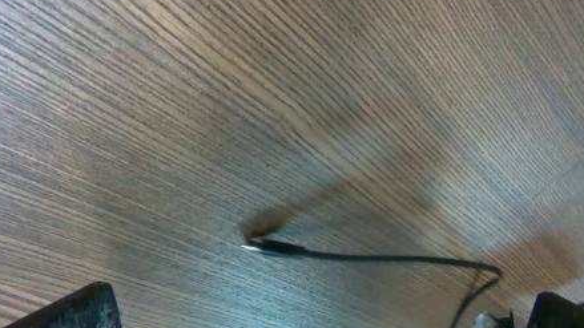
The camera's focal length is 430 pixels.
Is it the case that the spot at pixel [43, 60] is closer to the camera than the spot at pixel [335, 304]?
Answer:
Yes.
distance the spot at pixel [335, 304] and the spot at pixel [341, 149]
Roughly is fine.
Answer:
10 centimetres.
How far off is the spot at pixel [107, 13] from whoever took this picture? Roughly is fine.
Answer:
14 centimetres.
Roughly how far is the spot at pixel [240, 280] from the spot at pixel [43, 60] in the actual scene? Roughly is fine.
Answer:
13 centimetres.
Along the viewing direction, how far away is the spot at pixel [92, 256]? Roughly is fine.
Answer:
19 centimetres.
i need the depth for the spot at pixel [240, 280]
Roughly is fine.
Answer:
22 centimetres.
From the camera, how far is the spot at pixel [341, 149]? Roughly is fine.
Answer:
19 centimetres.
